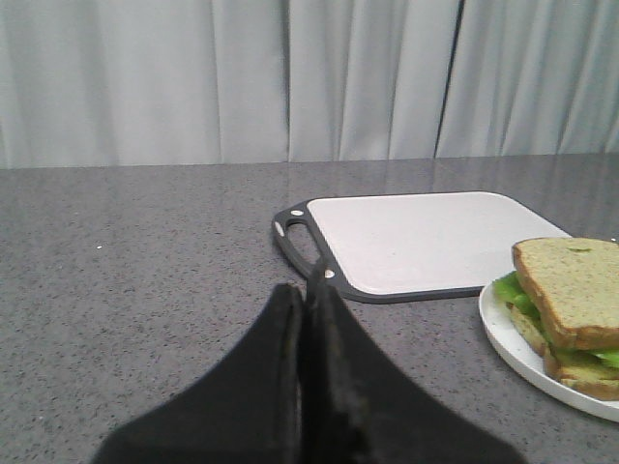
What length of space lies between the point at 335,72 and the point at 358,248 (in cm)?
37.5

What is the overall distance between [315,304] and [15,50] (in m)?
0.722

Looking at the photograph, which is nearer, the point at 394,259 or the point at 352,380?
the point at 352,380

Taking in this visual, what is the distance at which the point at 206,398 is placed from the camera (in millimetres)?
68

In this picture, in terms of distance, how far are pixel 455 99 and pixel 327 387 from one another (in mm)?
843

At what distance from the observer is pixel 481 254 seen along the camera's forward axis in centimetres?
52.8

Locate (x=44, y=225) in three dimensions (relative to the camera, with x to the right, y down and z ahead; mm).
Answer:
(-309, 18, 557)

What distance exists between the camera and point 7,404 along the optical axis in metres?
0.318

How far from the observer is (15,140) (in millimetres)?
708

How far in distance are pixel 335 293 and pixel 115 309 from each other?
14.05 inches

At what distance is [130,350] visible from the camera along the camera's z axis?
1.219ft

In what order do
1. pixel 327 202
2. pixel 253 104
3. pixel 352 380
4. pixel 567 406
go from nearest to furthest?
pixel 352 380 < pixel 567 406 < pixel 327 202 < pixel 253 104

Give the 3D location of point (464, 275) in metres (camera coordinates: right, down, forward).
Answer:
(0.158, 0.066, 0.487)

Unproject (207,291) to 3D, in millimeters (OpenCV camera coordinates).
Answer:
(-97, 77, 449)

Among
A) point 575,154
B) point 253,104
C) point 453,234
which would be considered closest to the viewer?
point 453,234

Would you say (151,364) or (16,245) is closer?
(151,364)

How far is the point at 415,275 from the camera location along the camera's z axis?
0.480m

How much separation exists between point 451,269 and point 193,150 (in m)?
0.466

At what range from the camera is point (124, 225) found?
56.7cm

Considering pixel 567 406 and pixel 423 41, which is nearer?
pixel 567 406

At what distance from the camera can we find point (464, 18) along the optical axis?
79.4cm

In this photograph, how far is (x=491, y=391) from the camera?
1.143 ft

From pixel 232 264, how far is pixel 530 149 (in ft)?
2.281
